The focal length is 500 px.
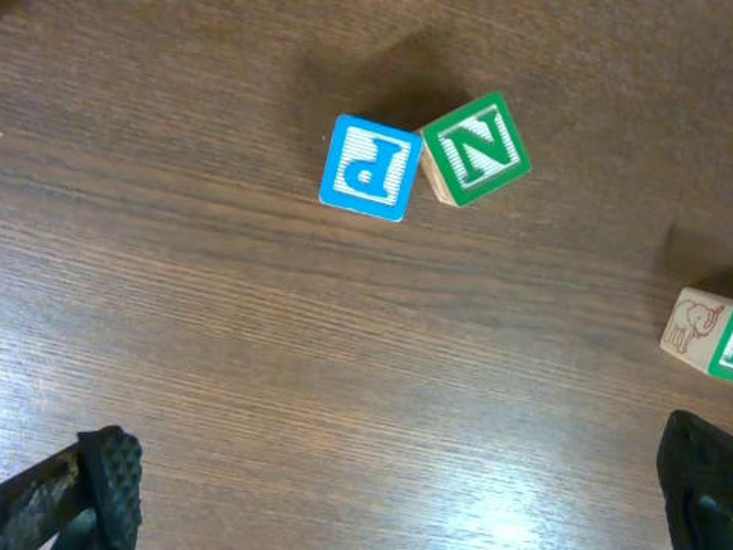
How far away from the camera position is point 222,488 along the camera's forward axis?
0.23 m

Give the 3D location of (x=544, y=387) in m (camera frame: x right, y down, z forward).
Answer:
(0.082, 0.051, 0.224)

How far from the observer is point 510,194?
20.4cm

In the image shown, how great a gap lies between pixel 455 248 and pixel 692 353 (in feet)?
0.36

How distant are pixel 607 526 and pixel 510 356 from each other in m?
0.11

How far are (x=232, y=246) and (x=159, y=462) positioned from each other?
0.10 metres

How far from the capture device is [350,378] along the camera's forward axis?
21.7 centimetres

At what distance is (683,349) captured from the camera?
0.21 meters

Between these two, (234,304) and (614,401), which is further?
(614,401)

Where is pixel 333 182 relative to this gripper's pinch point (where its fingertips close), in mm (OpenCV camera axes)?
(-13, -65, 74)

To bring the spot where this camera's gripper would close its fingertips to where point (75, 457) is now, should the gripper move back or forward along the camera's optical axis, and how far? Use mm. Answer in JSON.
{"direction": "back", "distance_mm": 17}

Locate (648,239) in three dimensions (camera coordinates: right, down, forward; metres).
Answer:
(0.123, -0.016, 0.212)

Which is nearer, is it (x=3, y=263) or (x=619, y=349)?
(x=3, y=263)

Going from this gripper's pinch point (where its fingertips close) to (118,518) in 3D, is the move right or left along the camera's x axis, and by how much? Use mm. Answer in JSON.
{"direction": "left", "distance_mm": 44}

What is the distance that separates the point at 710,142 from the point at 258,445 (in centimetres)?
23.6

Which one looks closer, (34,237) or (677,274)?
(34,237)

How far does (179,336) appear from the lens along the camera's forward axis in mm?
208

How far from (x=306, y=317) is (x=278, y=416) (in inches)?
1.86

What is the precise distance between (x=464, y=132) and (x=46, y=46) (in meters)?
0.15

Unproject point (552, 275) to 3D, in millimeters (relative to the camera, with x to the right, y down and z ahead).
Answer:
(81, 0, 213)

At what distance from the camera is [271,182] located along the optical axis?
19.7 centimetres

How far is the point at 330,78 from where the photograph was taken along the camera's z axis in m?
0.19

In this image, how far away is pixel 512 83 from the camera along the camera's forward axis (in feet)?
0.64

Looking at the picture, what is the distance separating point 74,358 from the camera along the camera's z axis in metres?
0.21

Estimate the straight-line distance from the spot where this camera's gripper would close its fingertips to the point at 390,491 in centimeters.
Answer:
15.2
